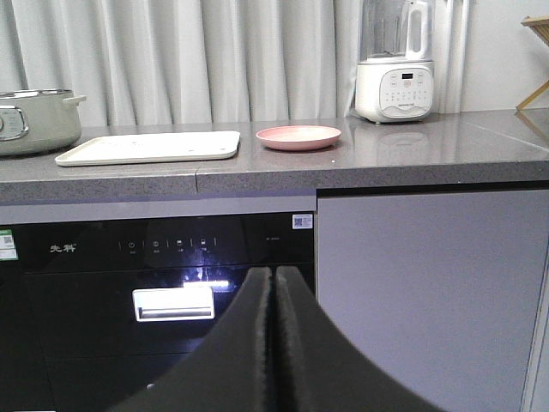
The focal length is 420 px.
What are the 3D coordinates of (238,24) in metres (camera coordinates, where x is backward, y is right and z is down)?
(-1.285, -0.102, -0.510)

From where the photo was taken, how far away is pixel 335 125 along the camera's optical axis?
48.42 inches

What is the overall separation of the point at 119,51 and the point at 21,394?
0.964 metres

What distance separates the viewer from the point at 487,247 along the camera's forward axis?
843mm

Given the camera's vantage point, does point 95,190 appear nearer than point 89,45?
Yes

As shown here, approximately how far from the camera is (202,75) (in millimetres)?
1336

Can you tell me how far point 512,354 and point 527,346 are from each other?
3.7cm

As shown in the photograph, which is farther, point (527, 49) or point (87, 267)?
point (527, 49)

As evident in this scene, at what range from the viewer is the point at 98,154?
0.939 meters

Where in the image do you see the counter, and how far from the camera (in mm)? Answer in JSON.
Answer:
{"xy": [385, 163], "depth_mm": 805}

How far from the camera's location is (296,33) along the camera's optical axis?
1.317 meters

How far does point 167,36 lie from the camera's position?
1.318 m

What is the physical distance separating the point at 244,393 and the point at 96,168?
0.870 m

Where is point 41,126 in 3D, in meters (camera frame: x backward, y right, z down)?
(-0.964, -0.518, -0.152)

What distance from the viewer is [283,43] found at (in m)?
1.311

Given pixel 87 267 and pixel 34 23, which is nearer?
pixel 87 267

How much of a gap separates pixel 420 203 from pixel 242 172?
0.343 meters

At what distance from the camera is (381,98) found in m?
1.157

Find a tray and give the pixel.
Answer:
[150, 145]
